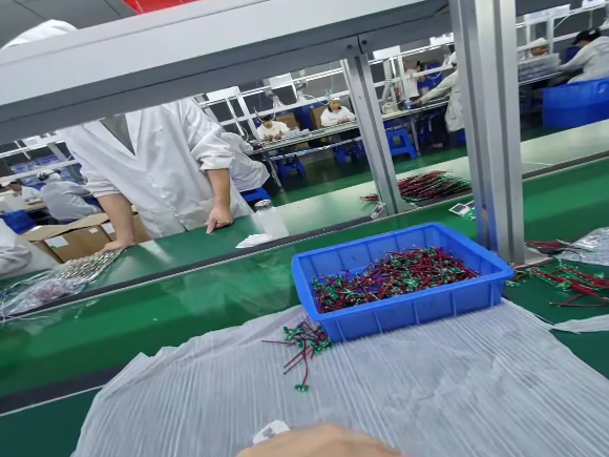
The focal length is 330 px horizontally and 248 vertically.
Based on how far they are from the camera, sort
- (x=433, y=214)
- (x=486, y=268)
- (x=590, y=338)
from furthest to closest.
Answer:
(x=433, y=214) → (x=486, y=268) → (x=590, y=338)

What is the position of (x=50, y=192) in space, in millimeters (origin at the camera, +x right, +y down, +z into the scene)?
(-2979, -557, 3748)

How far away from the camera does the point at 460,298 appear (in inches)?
15.75

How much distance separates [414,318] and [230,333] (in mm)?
250

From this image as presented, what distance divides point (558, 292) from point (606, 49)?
15.794ft

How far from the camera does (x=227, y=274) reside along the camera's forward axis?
1.204 meters

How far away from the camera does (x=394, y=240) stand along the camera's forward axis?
0.529 meters

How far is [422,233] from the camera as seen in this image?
0.531 meters

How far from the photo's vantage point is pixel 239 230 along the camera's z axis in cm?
104.9

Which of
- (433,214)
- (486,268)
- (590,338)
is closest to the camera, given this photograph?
(590,338)

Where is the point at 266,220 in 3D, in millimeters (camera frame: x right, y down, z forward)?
(-92, -26, 791)

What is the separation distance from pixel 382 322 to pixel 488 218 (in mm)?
225

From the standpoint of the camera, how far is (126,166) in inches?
38.65

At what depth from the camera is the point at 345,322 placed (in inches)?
15.73

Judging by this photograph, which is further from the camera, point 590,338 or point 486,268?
point 486,268

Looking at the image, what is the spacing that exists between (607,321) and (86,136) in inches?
47.99

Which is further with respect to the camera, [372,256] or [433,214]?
[433,214]

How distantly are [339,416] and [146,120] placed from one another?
1001 mm

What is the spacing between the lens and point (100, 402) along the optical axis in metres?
0.385

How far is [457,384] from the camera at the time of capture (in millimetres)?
324

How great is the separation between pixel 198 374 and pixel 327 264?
10.44 inches

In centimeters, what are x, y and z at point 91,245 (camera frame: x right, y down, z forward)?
(-132.7, 14.3, 200.4)
